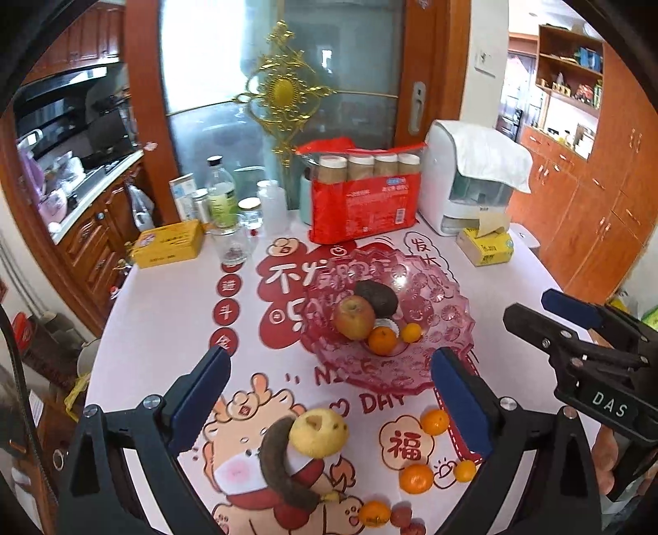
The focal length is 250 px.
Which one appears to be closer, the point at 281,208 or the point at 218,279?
the point at 218,279

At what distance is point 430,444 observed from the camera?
283 mm

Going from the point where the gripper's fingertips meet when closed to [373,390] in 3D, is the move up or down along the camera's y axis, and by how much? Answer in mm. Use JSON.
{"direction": "down", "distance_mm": 101}

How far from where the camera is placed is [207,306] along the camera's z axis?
1.472ft

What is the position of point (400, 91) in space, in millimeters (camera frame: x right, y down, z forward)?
(188, -484, 502)

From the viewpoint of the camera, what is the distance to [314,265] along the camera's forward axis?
0.533m

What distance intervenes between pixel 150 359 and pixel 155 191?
0.464 metres

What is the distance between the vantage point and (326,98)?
51.3 cm

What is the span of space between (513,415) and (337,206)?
49.4 centimetres

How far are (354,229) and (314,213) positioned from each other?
0.100 metres

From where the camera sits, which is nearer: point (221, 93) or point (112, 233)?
point (221, 93)

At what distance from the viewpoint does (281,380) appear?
35.6 centimetres

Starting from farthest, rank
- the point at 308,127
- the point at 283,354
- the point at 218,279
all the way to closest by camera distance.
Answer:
the point at 308,127
the point at 218,279
the point at 283,354

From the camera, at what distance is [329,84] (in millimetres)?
485

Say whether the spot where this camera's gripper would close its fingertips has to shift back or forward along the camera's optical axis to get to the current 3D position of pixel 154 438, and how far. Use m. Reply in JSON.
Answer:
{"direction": "back", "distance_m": 0.082}

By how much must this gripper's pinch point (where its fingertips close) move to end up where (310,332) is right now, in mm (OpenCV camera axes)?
(-23, 39, 213)

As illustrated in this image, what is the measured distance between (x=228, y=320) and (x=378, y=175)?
43.1 centimetres

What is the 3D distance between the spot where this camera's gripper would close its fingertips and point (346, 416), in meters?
0.249

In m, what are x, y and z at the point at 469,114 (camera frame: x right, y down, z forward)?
(0.412, -0.477, 0.530)

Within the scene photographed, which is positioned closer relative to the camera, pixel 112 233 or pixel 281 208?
pixel 281 208

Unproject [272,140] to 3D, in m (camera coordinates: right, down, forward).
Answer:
(-0.142, -0.359, 0.576)

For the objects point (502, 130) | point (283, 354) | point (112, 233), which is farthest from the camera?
point (502, 130)

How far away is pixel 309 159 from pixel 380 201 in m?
0.187

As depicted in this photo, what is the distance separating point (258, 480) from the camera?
9.74 inches

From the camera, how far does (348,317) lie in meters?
0.363

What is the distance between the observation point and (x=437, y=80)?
0.467 metres

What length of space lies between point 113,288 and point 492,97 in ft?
6.292
